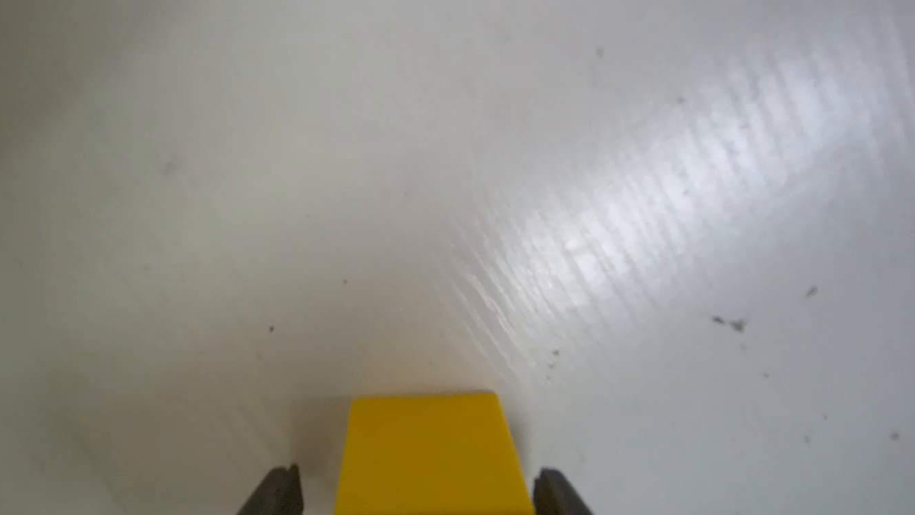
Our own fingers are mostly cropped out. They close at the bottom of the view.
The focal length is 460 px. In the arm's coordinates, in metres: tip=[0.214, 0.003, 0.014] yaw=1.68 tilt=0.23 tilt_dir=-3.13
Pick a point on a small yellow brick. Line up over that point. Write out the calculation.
Small yellow brick: pixel (433, 504)
Where the gripper would land: (417, 492)
Gap right in the image ≈ 0.003 m
Gap up in the image ≈ 0.016 m (measured parallel to the ground, though from here the point appears below the landing spot)
Image right, in the arm's axes = (cos(yaw), sin(yaw)) = (cos(1.68), sin(1.68)) = (-0.109, 0.994)
Image up, in the arm's axes = (-sin(yaw), cos(yaw)) = (-0.994, -0.109)
Move = gap right × image right + gap up × image up = 0.003 × (-0.109, 0.994) + 0.016 × (-0.994, -0.109) = (-0.016, 0.001) m
New position = tip + move = (0.214, 0.003) + (-0.016, 0.001) = (0.198, 0.004) m
Length of the move = √((-0.016)² + 0.001²) = 0.016 m
Lined up already (within 0.02 m)? 0.016 < 0.02, so yes
